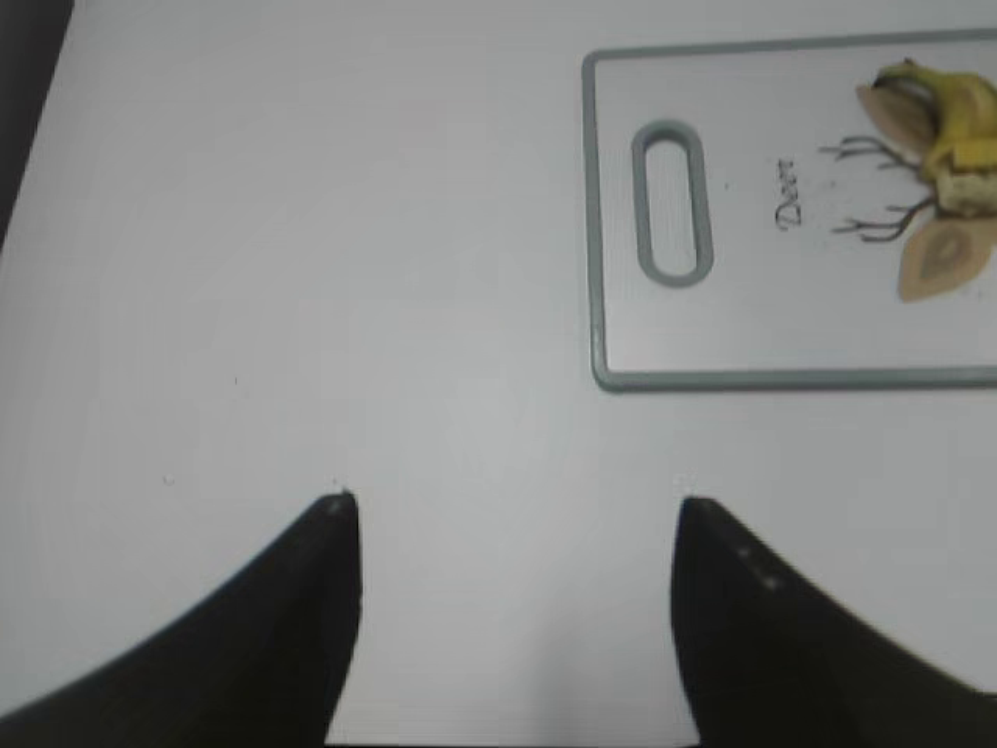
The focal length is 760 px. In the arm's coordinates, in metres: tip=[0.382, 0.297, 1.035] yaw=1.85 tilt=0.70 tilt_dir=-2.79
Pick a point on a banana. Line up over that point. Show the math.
Banana: pixel (951, 134)
Spot straight below the gripper: (541, 599)
Offset right in the image ~ 0.225 m
Offset up in the image ~ 0.244 m
Image right, in the arm's axes = (cos(yaw), sin(yaw)) = (cos(1.85), sin(1.85)) = (-0.276, 0.961)
Image up, in the arm's axes = (-sin(yaw), cos(yaw)) = (-0.961, -0.276)
Move = offset right * image right + offset up * image up = 0.225 * (-0.276, 0.961) + 0.244 * (-0.961, -0.276) = (-0.297, 0.149) m
New position = tip + move = (0.382, 0.297) + (-0.297, 0.149) = (0.085, 0.446) m
Distance to move = sqrt((-0.297)**2 + 0.149**2) = 0.332 m
Already lined up (within 0.02 m)? 0.332 >= 0.02, so no
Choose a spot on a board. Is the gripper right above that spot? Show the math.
Board: pixel (750, 298)
Spot straight below the gripper: (541, 599)
Offset right in the image ~ 0.114 m
Offset up in the image ~ 0.157 m
Image right, in the arm's axes = (cos(yaw), sin(yaw)) = (cos(1.85), sin(1.85)) = (-0.276, 0.961)
Image up, in the arm's axes = (-sin(yaw), cos(yaw)) = (-0.961, -0.276)
Move = offset right * image right + offset up * image up = 0.114 * (-0.276, 0.961) + 0.157 * (-0.961, -0.276) = (-0.182, 0.066) m
New position = tip + move = (0.382, 0.297) + (-0.182, 0.066) = (0.200, 0.363) m
Distance to move = sqrt((-0.182)**2 + 0.066**2) = 0.194 m
Lined up (within 0.02 m)? 0.194 >= 0.02, so no
